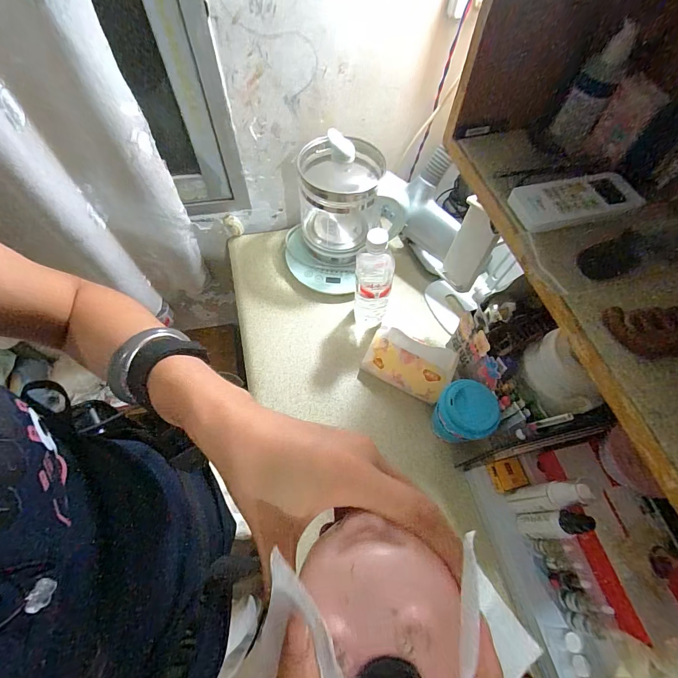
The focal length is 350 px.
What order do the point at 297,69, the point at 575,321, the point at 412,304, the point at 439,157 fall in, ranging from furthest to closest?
1. the point at 412,304
2. the point at 439,157
3. the point at 297,69
4. the point at 575,321

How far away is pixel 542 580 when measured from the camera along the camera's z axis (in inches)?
18.22

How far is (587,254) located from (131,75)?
0.694 m

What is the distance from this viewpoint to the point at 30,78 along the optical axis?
48.9 centimetres

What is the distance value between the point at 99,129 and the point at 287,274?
380mm

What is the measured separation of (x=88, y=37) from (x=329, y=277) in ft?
1.577

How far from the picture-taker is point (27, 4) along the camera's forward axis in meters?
0.426

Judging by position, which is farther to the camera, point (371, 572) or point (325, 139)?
point (325, 139)

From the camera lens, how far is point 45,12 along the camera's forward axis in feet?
1.420

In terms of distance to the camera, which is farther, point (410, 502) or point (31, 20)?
point (31, 20)

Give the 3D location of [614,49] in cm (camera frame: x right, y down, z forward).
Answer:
(27.7, -29.1, 35.3)

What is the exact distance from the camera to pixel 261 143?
634mm

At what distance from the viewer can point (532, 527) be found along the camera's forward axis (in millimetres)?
456

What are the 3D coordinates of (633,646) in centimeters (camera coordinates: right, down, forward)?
(32.9, 34.3, 39.3)

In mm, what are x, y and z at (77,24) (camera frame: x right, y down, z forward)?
(-332, -400, 447)

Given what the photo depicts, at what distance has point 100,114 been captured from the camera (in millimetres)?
537

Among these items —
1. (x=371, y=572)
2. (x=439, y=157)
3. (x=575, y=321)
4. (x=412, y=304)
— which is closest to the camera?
(x=371, y=572)

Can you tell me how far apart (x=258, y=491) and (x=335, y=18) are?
24.96 inches

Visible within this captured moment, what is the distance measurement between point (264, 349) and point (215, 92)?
1.410ft

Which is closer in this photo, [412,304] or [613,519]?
[613,519]

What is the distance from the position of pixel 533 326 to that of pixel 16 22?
2.579 ft

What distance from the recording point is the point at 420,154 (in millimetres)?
678

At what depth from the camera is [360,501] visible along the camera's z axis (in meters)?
0.190
